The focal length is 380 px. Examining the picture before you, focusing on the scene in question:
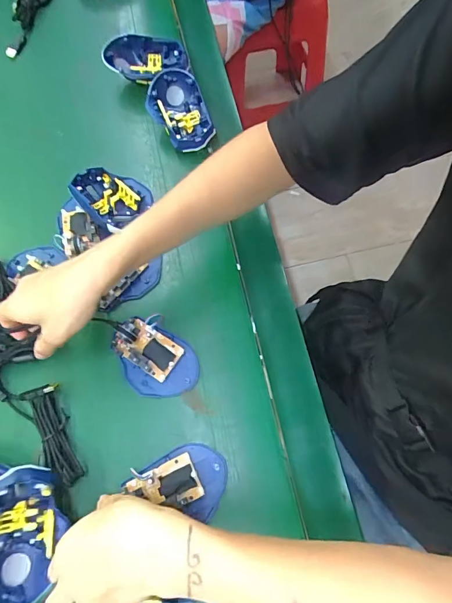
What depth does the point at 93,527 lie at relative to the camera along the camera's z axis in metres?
0.30

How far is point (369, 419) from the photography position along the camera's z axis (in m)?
0.44

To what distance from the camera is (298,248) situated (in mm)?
1291

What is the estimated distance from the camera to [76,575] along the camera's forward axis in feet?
0.97

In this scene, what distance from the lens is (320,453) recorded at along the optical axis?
0.40 metres

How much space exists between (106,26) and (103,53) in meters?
0.15

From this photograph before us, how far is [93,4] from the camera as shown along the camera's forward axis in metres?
0.63

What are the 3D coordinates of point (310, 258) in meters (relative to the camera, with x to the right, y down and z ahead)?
(0.287, -0.147, 1.301)

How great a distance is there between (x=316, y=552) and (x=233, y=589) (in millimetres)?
62

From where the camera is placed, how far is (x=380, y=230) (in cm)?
128.0

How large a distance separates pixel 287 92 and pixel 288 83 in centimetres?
6.4

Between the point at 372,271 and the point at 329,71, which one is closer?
the point at 372,271

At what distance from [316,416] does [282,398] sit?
1.60 inches

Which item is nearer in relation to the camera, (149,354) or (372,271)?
(149,354)

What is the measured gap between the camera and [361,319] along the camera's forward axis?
1.571 feet

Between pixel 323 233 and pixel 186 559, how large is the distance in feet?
3.78

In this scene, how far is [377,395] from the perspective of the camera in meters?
0.44

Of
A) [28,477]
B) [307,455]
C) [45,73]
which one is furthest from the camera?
[45,73]

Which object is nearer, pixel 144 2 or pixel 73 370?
pixel 73 370

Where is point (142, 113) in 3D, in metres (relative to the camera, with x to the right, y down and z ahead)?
(-0.121, -0.272, 0.556)

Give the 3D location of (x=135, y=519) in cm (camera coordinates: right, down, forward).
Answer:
(-6.8, 16.4, 28.9)

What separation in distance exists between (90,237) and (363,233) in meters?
1.03

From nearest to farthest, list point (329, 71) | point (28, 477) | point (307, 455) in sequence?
1. point (28, 477)
2. point (307, 455)
3. point (329, 71)
